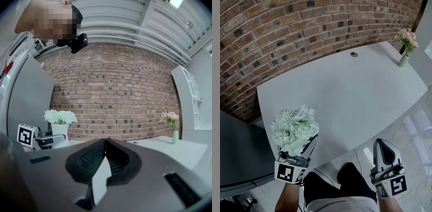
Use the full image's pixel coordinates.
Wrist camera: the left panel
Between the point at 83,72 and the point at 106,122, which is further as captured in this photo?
the point at 83,72

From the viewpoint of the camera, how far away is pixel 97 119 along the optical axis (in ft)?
2.29

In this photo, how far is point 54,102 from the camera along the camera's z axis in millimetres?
714

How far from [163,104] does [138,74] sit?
23.99 inches

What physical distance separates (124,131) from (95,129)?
0.33 metres

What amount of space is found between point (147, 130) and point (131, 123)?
0.824ft

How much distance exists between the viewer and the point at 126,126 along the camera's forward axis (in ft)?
2.26

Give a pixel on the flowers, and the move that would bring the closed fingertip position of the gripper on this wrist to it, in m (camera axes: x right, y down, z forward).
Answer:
[61, 117], offset (-0.171, -0.009, 0.108)

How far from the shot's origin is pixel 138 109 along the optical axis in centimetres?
73.3

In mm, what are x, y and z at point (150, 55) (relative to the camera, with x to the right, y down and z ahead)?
(978, -1122, 974)

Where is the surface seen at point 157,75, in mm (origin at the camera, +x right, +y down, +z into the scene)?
(906, -542, 861)

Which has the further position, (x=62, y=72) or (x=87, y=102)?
(x=62, y=72)

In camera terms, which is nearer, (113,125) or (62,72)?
(113,125)

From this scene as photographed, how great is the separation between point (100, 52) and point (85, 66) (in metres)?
0.44

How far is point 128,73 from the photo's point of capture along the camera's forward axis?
832 mm

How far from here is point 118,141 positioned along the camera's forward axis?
0.318ft

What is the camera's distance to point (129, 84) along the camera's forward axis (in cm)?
79.6

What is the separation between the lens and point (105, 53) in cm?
90.3
